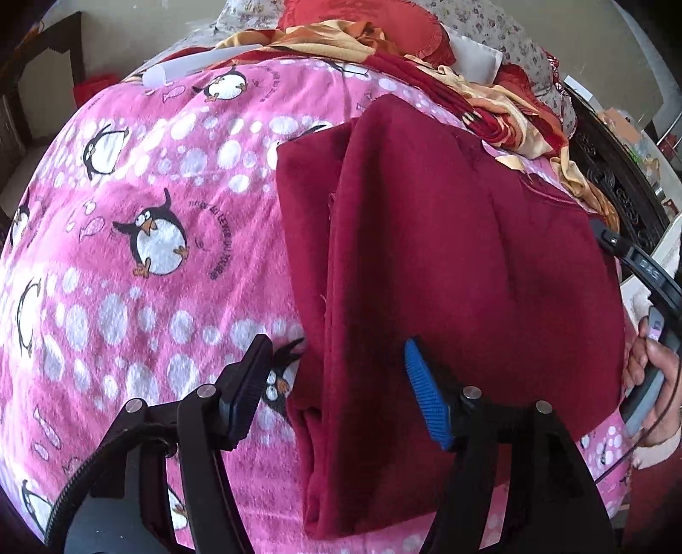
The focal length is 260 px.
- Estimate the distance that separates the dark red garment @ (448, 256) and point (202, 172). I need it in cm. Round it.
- I get 15 centimeters.
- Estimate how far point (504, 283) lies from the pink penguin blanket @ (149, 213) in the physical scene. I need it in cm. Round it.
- Approximately 21 centimeters.
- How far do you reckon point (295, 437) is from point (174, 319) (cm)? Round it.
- Best guess: 8 centimeters.
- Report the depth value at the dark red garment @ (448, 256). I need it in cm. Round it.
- 12 centimeters from the camera.
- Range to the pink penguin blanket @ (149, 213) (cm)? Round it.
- The depth is 12 centimeters.
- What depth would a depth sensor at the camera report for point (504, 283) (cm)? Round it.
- 12 centimeters, roughly.
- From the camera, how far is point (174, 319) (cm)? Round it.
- Around 11 centimeters.
